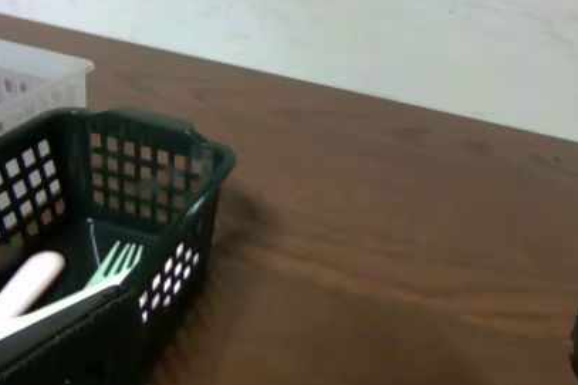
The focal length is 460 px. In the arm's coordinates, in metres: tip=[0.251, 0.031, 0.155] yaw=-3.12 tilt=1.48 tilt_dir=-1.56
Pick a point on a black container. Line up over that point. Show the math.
Black container: at (118, 176)
Going straight down, the gripper lands: below the picture
Gap right in the picture ≈ -0.151 m
Gap up in the picture ≈ 0.199 m
Picture right, in the arm's axes = (cos(yaw), sin(yaw)) = (cos(-3.12), sin(-3.12)) = (-1.000, -0.022)
Picture up, in the arm's axes = (-sin(yaw), cos(yaw)) = (0.022, -1.000)
Move = gap right × picture right + gap up × picture up = -0.151 × (-1.000, -0.022) + 0.199 × (0.022, -1.000) = (0.155, -0.196) m
Target = tip + move = (0.251, 0.031) + (0.155, -0.196) = (0.406, -0.165) m
Length of the move = √(0.155² + (-0.196)²) = 0.250 m
Lined up to begin with (within 0.02 m)? 0.250 ≥ 0.02, so no
